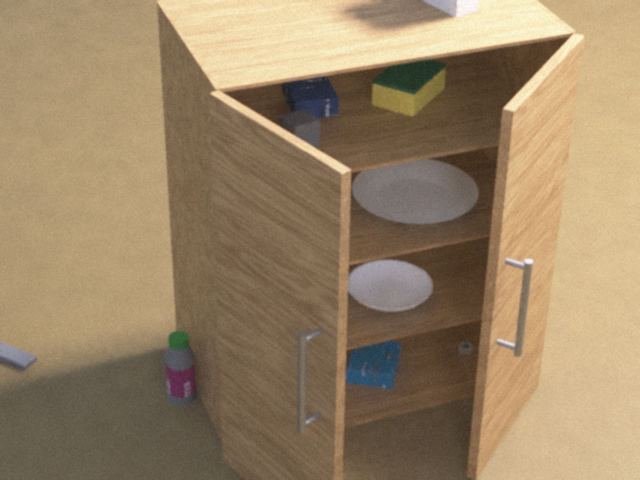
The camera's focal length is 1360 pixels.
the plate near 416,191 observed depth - 1.98 m
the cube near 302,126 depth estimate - 1.77 m
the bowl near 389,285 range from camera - 2.04 m
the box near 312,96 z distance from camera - 1.86 m
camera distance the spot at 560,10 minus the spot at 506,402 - 1.32 m
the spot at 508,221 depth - 1.69 m
